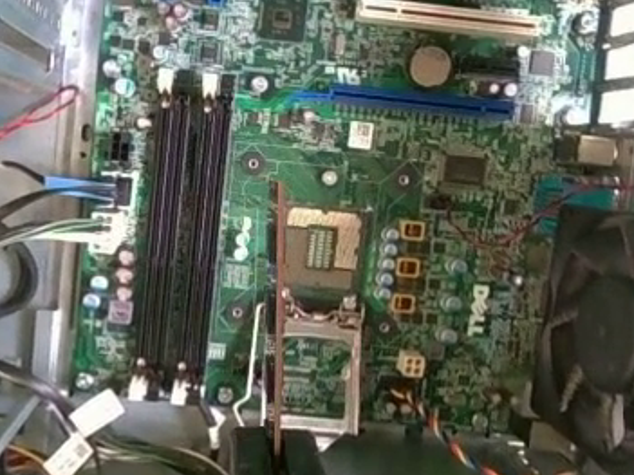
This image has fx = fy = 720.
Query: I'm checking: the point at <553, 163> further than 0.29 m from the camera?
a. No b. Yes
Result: b
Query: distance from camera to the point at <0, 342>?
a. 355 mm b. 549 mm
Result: a
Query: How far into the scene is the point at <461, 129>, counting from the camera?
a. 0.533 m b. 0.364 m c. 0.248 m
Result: b
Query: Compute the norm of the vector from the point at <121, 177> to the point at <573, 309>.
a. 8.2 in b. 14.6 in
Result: a
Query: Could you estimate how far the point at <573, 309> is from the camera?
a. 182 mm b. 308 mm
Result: b
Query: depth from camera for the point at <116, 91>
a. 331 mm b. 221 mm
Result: a
